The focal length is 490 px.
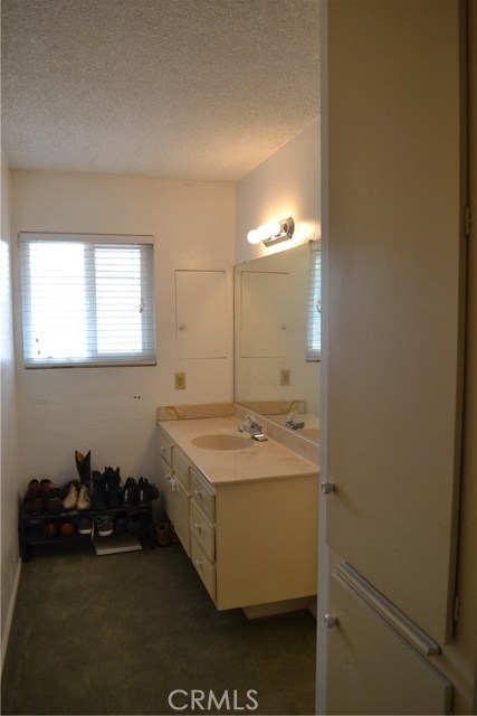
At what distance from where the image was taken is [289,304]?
8.83 feet

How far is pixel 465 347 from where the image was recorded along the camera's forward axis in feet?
2.76

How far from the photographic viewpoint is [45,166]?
9.87 feet

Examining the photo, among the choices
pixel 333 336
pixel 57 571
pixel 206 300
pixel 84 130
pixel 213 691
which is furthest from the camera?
pixel 206 300

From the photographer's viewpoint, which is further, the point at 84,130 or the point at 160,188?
the point at 160,188

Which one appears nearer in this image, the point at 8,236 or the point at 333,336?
the point at 333,336

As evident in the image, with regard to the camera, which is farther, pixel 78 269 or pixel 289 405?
pixel 78 269

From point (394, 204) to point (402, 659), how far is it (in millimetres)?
940

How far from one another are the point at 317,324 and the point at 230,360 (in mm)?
1276

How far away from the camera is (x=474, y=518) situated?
0.84 meters

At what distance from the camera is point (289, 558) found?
225 cm

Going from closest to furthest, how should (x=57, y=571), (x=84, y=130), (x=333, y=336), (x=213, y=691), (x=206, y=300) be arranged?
(x=333, y=336)
(x=213, y=691)
(x=84, y=130)
(x=57, y=571)
(x=206, y=300)

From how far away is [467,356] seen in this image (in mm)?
841

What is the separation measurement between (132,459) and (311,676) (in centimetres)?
183

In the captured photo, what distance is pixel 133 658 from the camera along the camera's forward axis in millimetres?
2133

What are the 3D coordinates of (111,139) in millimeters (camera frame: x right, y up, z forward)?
(-662, 1135, 2543)

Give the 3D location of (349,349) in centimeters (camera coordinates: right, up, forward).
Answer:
(27, 2, 118)

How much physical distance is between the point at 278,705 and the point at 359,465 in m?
1.32

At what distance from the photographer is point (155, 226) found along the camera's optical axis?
3340mm

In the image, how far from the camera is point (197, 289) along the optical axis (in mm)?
3441

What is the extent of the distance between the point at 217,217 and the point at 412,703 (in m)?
3.02

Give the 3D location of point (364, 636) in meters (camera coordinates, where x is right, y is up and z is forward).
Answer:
(0.30, -0.66, 1.17)

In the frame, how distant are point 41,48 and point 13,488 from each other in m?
2.25
